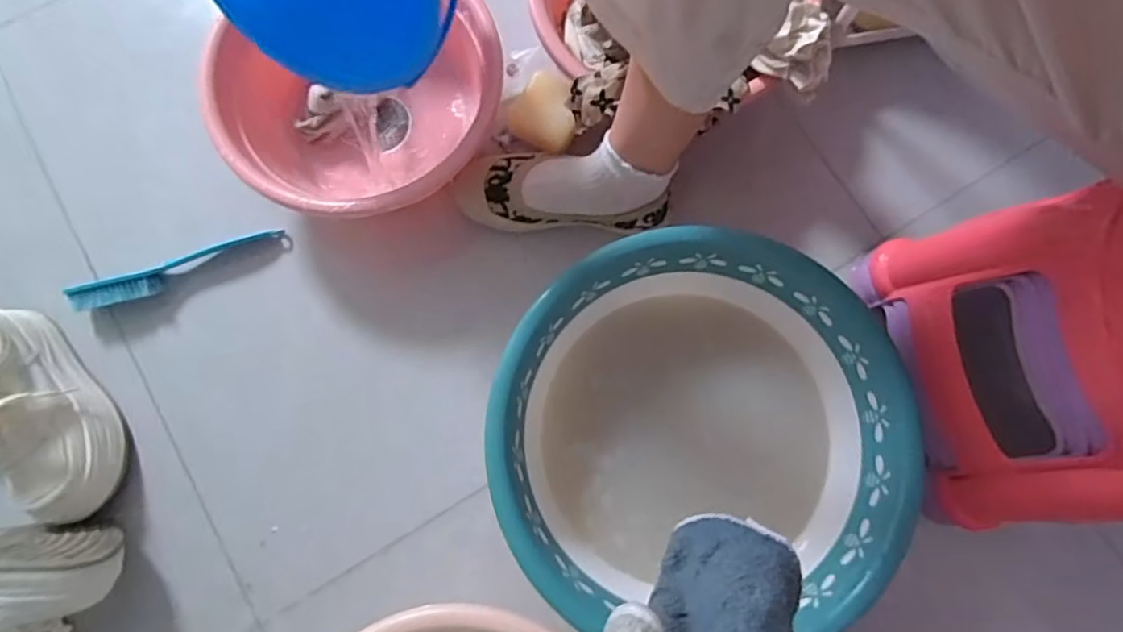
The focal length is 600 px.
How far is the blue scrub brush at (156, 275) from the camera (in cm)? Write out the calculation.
Opposite edges: (70, 301), (287, 235)
True size parallel to the image plane ≈ 25.3 cm
Size in the image = √((287 − 70)² + (301 − 235)²) = 227 px
Distance from the camera = focal length × true size / size in the image = 600 × 25.3 / 227 = 66.9 cm
